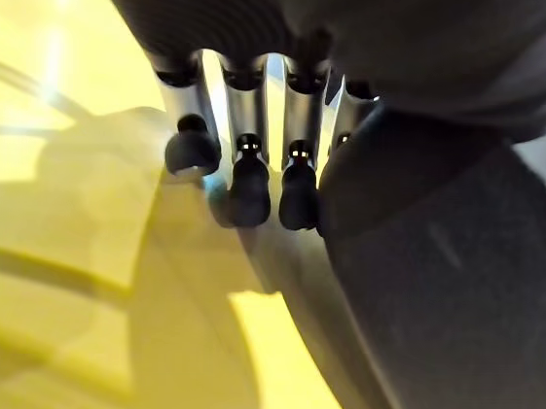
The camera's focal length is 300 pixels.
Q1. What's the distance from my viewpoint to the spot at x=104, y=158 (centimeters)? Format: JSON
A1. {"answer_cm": 11.2}

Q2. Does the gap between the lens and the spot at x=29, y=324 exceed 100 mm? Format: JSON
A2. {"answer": false}

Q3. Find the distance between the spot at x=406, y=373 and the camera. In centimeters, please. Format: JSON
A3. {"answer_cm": 7.8}

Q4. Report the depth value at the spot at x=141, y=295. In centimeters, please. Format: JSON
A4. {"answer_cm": 8.9}

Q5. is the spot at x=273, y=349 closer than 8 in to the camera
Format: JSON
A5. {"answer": true}

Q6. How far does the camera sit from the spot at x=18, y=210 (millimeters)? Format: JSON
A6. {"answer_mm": 87}

